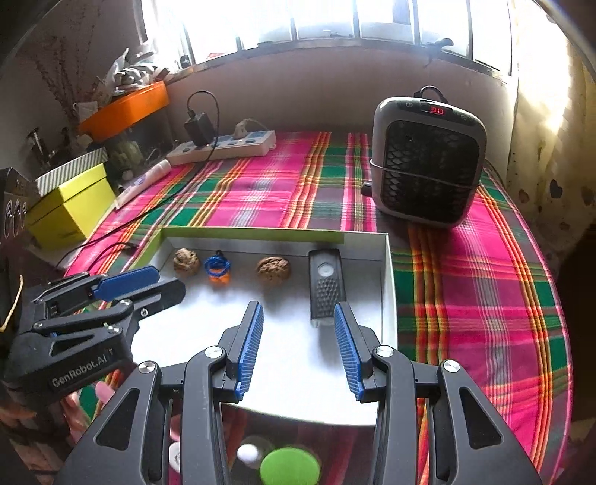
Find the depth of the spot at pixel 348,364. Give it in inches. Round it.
3
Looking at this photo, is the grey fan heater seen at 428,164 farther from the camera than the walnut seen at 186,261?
no
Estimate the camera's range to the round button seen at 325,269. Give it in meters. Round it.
0.18
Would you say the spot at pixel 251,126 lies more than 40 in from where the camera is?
no
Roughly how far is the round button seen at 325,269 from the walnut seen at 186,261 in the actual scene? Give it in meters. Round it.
0.13
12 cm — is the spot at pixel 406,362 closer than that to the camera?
yes
